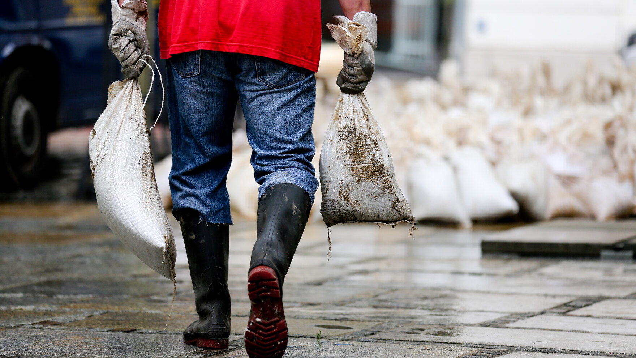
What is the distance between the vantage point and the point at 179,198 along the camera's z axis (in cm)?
496

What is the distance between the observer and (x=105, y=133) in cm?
495

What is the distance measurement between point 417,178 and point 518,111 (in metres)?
4.07

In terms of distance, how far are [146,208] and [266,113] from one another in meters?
0.50

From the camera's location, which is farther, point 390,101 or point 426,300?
point 390,101

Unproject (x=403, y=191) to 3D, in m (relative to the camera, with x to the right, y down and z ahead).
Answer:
(0.56, 0.08, 11.53)

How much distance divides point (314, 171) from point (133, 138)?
55 cm

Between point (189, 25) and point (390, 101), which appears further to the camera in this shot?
point (390, 101)

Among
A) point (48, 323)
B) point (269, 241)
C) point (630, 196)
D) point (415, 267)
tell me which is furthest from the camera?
point (630, 196)

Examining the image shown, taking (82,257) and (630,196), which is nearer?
(82,257)

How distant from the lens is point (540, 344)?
4.84 m

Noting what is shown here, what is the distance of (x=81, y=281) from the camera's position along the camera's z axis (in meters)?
7.32

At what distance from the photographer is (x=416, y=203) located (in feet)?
37.0

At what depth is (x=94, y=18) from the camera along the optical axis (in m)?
15.2

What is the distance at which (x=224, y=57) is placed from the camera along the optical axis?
4.67 m

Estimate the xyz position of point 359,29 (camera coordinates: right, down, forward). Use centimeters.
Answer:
(11, -41, 477)

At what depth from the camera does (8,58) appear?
14047 millimetres

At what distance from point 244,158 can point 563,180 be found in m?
2.54

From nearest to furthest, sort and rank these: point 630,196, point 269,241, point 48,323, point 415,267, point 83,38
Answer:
point 269,241, point 48,323, point 415,267, point 630,196, point 83,38

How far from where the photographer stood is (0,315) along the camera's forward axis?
577 centimetres

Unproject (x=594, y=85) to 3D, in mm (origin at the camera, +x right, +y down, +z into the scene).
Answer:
(2581, -868, 16219)

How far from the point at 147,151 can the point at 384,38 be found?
34666 millimetres

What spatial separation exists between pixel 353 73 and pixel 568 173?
7631 millimetres
